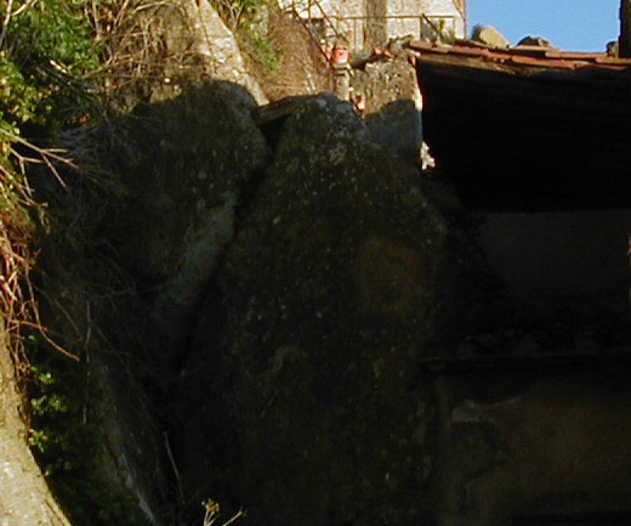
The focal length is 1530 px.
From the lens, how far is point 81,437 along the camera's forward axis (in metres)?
9.41

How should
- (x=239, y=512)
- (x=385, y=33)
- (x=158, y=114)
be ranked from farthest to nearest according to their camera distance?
1. (x=385, y=33)
2. (x=158, y=114)
3. (x=239, y=512)

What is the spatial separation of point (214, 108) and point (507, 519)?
13.7ft

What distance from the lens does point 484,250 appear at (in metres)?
11.3

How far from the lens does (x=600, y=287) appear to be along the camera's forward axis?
36.8ft

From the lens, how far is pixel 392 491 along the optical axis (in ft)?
32.7

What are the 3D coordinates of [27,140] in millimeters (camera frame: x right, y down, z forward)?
(-1965, -835, 10426)

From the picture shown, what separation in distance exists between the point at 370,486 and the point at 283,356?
45.0 inches

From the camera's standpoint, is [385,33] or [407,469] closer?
[407,469]

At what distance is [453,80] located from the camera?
9.79 metres

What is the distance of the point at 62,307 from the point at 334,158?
98.0 inches

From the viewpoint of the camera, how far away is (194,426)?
1060cm

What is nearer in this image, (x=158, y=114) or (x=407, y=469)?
(x=407, y=469)

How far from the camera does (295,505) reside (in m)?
10.1

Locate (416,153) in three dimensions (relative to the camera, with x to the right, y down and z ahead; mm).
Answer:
(886, -954, 13359)

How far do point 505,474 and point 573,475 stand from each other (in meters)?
0.43

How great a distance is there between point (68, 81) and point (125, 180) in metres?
0.84

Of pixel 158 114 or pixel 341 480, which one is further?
pixel 158 114

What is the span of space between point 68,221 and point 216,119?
1.93 metres

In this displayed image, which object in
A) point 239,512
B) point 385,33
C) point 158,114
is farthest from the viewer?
point 385,33

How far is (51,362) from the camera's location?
31.5 ft

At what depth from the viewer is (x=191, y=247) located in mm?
11438

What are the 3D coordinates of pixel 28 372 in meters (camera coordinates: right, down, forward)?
(-1.75, 0.66, 9.40)
